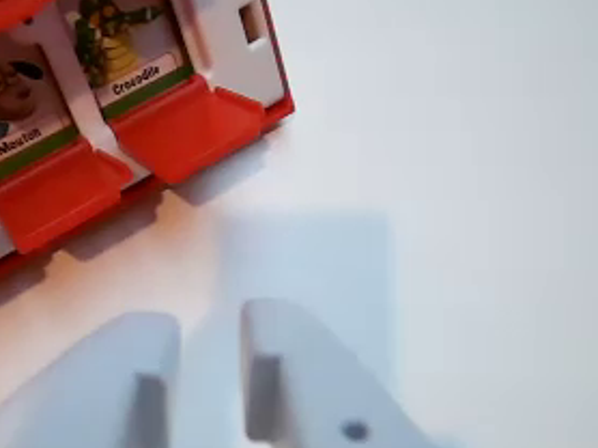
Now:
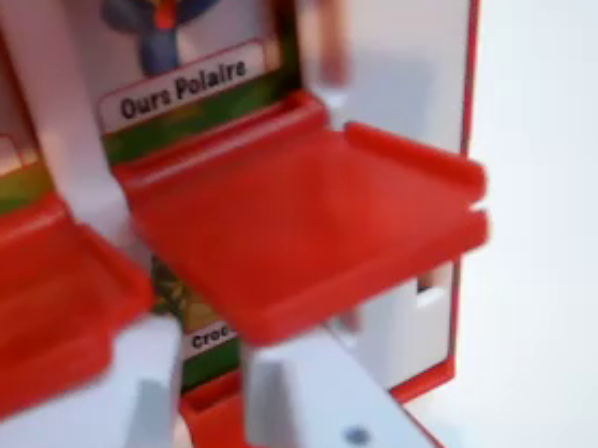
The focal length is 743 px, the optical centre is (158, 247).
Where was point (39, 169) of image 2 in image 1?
out of view
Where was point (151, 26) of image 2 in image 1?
out of view
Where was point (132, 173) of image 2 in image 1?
out of view
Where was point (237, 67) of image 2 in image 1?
out of view
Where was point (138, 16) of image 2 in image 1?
out of view
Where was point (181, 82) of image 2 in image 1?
out of view
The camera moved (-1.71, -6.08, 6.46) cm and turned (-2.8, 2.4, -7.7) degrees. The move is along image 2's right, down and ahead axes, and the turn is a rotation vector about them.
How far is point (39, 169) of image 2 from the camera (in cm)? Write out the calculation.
Same point in image 1: out of view, so can't triangulate
Depth by eye ~ 8.3 cm
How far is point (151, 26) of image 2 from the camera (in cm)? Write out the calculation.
Same point in image 1: out of view, so can't triangulate
Depth by eye ~ 8.0 cm
